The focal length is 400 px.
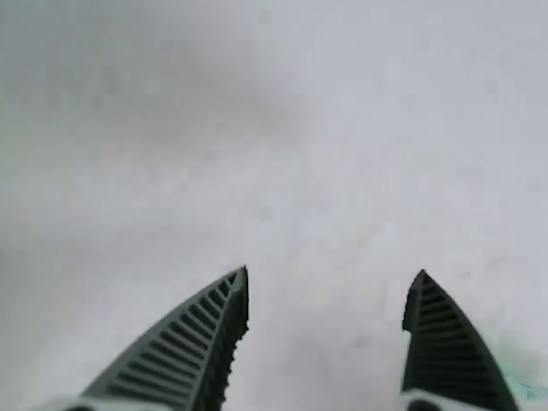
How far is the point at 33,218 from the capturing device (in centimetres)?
15.1

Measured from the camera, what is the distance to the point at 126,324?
16.4 centimetres

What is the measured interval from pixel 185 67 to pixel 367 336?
14.1 centimetres

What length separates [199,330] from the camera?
0.336 ft

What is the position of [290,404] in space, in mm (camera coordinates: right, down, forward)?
(8, 91, 186)

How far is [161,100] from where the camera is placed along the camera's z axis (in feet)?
0.496

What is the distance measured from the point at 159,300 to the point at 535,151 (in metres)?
0.178

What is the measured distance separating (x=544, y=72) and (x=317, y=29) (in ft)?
0.342

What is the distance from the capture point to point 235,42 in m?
0.150

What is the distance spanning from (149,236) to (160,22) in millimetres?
81

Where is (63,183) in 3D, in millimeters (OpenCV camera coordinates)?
(-80, -8, 150)

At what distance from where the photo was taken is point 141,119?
15.0 centimetres

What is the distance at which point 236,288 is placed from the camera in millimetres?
118

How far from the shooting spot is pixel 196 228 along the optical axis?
162 millimetres

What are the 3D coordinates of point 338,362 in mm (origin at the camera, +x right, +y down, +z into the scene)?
(30, 72, 187)

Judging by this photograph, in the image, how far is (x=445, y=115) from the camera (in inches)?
6.82

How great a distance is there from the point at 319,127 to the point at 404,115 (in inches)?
1.45

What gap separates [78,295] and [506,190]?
0.627 ft
